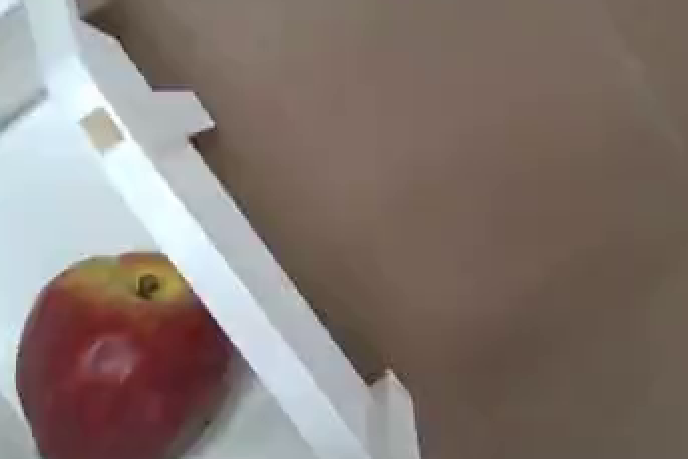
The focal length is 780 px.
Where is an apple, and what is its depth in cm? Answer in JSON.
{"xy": [121, 369], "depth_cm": 24.6}
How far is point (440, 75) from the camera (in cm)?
29.5
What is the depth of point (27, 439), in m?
0.318
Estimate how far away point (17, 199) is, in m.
0.304
